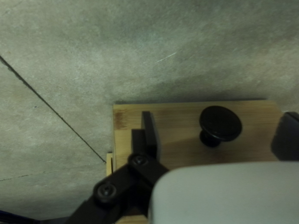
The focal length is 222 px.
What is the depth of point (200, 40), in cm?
15.6
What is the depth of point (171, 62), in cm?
17.1
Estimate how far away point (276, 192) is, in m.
0.070
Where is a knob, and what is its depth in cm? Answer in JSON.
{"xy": [220, 123], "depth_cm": 16.2}
